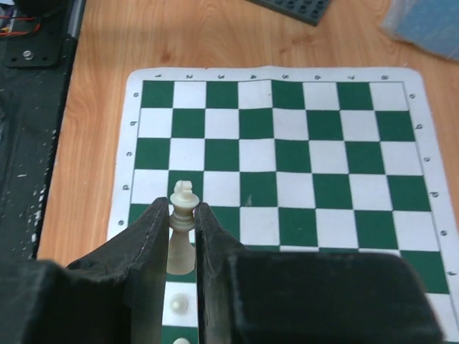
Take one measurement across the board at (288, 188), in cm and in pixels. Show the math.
Real size ≈ 33.9 cm
Endpoints: (115, 168), (452, 208)
Size in pixels = sqrt((452 - 115)^2 + (208 - 168)^2) = 339 px
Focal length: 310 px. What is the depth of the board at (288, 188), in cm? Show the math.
Distance from the camera = focal length * real size / size in pixels = 310 * 33.9 / 339 = 31.0 cm
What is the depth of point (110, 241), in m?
0.097
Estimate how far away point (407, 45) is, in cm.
36.1
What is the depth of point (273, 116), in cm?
33.8
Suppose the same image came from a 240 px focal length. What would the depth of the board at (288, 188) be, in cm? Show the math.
Distance from the camera = focal length * real size / size in pixels = 240 * 33.9 / 339 = 24.0 cm
